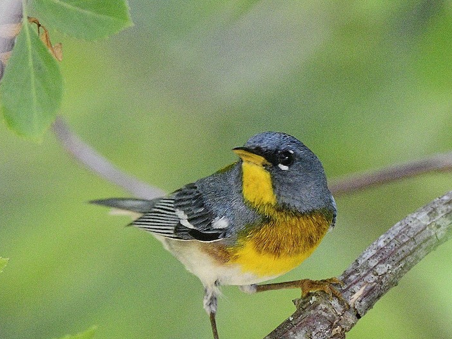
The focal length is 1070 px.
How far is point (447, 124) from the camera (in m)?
0.463
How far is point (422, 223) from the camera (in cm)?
29.8
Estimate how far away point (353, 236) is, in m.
0.478
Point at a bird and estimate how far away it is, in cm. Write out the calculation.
Pixel: (243, 223)
Edge pixels: (185, 265), (322, 168)
Size in pixels = sqrt((322 - 185)**2 + (265 - 168)**2) = 168 px
True size ~ 5.5 cm
Depth = focal length * true size / size in pixels = 1070 * 5.5 / 168 = 35.0 cm
